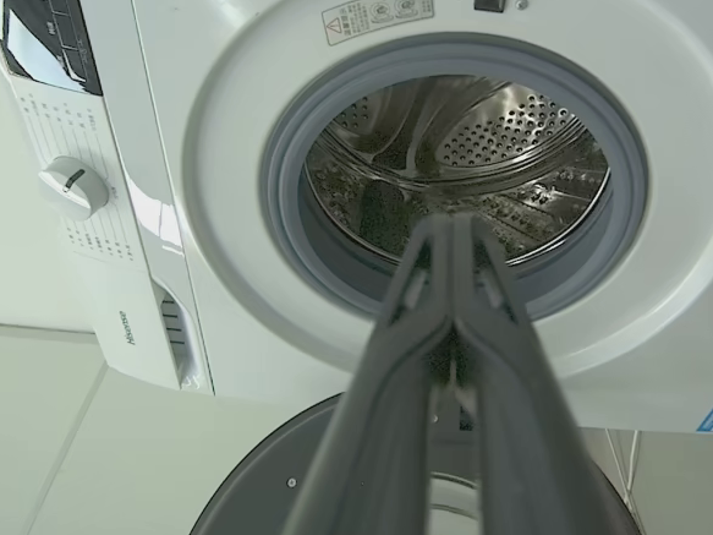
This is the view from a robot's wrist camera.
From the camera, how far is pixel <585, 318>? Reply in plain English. Roughly 61.5 cm.
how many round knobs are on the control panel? just one
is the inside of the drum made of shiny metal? yes, the drum looks like shiny metal with holes in it.
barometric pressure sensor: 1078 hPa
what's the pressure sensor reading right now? the pressure sensor reads 1078 hPa.
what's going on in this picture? a dark gripper is in front of a white hisense front-loading washing machine with its door open, and the machine looks turned sideways in the view.
